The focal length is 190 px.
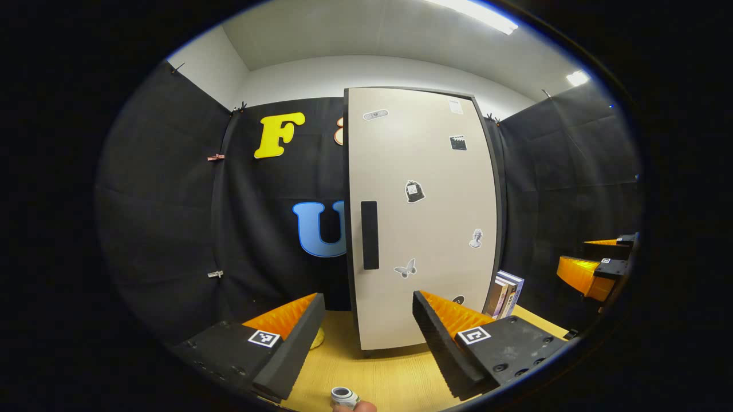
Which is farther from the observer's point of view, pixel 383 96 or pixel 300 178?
pixel 300 178

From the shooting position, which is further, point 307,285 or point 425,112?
point 307,285

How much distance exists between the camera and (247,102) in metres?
0.862

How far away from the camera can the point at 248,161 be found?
0.828 m

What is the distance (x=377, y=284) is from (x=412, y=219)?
18.4 centimetres

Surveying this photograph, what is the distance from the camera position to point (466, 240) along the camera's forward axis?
14.62 inches

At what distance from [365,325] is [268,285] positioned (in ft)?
2.268

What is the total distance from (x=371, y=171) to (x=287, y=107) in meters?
0.906

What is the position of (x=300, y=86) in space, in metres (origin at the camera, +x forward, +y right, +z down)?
(0.900, -0.428, -0.919)

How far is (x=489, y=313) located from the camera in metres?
0.425

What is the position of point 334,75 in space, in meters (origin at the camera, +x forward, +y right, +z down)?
(0.919, -0.205, -1.027)

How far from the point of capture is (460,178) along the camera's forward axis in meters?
0.378

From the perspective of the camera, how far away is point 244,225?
31.65 inches

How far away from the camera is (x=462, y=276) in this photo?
1.207 ft

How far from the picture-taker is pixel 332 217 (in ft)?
2.779

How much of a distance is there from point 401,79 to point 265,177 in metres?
1.119

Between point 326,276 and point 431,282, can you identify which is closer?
point 431,282
